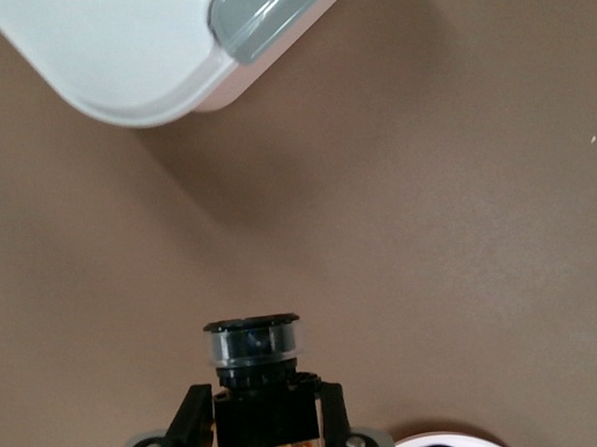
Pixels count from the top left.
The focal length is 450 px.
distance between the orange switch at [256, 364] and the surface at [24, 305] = 0.386 m.
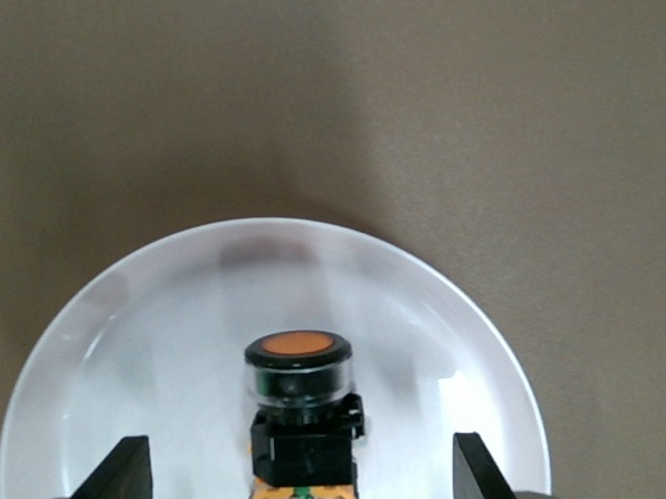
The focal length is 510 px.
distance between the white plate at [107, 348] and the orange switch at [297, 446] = 0.077 m.
